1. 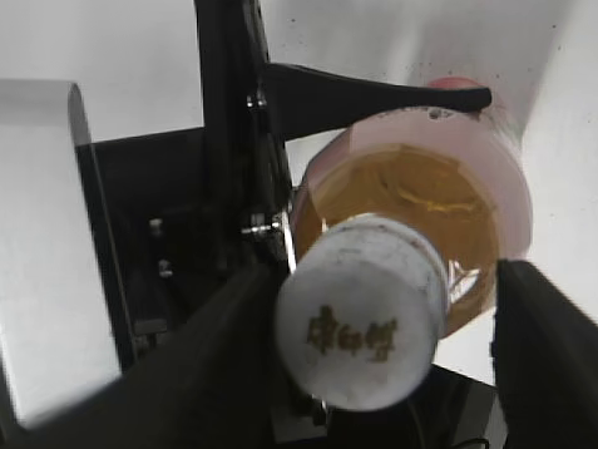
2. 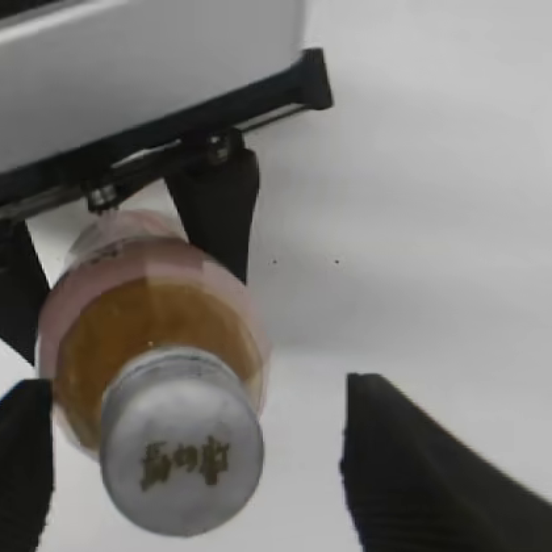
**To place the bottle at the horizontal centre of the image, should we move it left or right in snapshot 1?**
Left.

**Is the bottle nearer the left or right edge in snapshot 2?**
Left.

